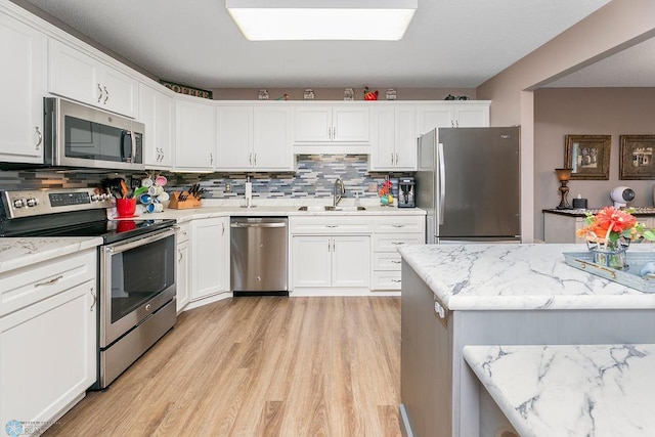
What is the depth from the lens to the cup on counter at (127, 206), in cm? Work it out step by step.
Opposite edges: (126, 197), (126, 218)
Actual size across the view ≈ 17.9 cm
Size in pixels = 218 − 197 = 21 px
Focal length ≈ 350 px
Distance = focal length × actual size / size in pixels = 350 × 17.9 / 21 = 298.3 cm
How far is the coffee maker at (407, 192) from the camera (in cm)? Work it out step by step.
Opposite edges: (406, 176), (406, 207)
Actual size across the view ≈ 36.9 cm
Size in pixels = 207 − 176 = 31 px
Distance = focal length × actual size / size in pixels = 350 × 36.9 / 31 = 416.6 cm
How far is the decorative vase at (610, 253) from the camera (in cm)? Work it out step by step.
Opposite edges: (587, 245), (628, 245)
Actual size across the view ≈ 15.2 cm
Size in pixels = 628 − 587 = 41 px
Distance = focal length × actual size / size in pixels = 350 × 15.2 / 41 = 129.8 cm
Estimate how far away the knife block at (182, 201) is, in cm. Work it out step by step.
Opposite edges: (169, 201), (201, 201)
Actual size across the view ≈ 36.0 cm
Size in pixels = 201 − 169 = 32 px
Distance = focal length × actual size / size in pixels = 350 × 36.0 / 32 = 393.8 cm
